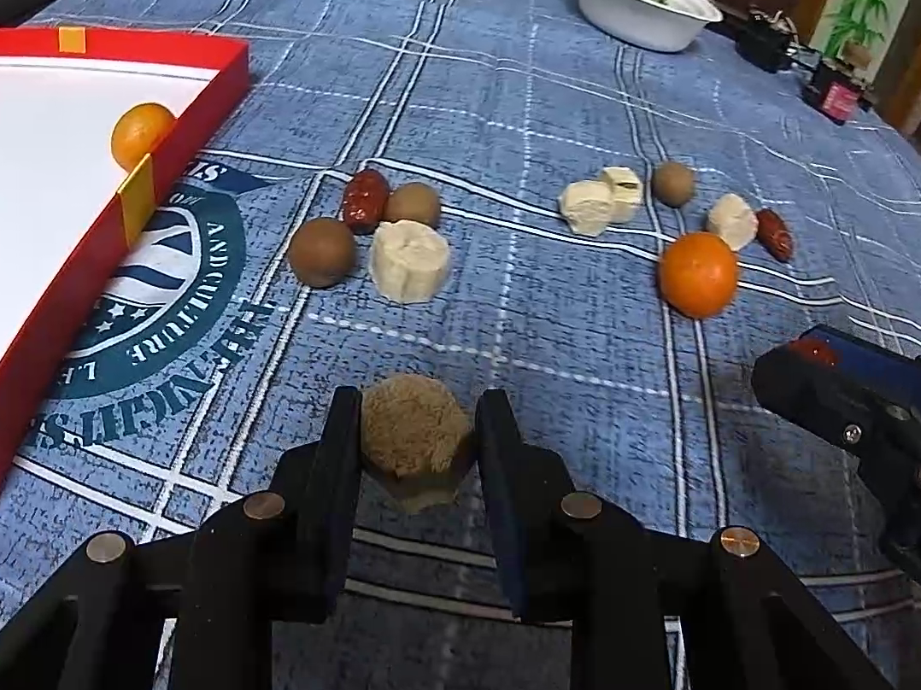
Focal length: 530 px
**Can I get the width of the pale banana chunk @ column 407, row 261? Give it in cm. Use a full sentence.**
A gripper closing on the pale banana chunk @ column 407, row 261 needs an opening of about 2.8cm.

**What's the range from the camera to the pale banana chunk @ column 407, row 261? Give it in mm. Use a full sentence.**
The pale banana chunk @ column 407, row 261 has a depth from the camera of 182mm.

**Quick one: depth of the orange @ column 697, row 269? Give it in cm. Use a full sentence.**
In this image, the depth of the orange @ column 697, row 269 is roughly 18.3cm.

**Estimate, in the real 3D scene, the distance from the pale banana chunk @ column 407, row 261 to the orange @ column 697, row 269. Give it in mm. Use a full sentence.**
As the crow flies, the pale banana chunk @ column 407, row 261 to the orange @ column 697, row 269 is 113mm.

